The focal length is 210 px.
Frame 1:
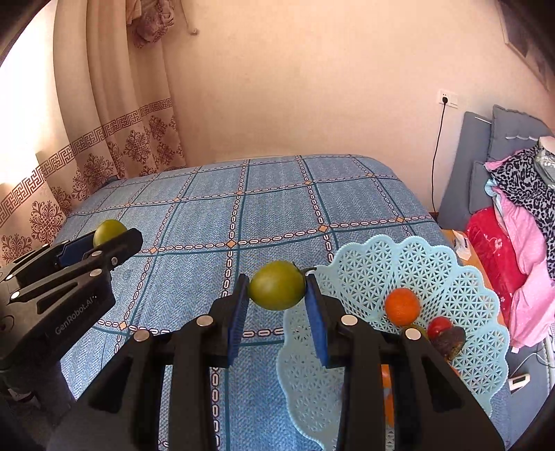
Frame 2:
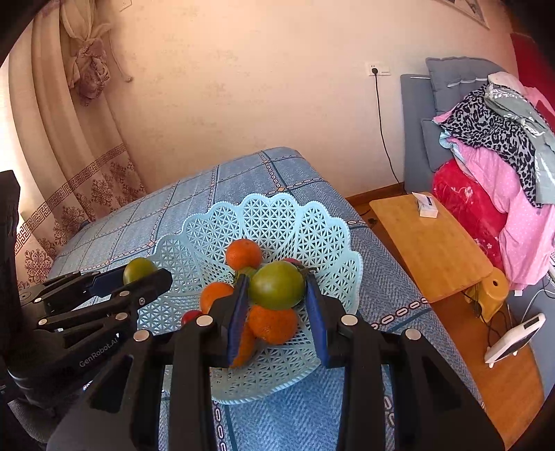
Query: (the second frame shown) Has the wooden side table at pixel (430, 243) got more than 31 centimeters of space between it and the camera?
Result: yes
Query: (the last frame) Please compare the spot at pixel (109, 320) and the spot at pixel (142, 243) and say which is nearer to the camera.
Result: Looks like the spot at pixel (109, 320).
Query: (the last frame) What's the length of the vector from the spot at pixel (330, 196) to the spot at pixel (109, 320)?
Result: It's about 30.3 centimeters.
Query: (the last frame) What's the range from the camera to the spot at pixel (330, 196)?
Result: 31.0 centimeters or so.
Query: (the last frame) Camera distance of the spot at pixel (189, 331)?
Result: It's roughly 6.8 centimeters from the lens.
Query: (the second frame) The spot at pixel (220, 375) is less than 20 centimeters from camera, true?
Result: yes
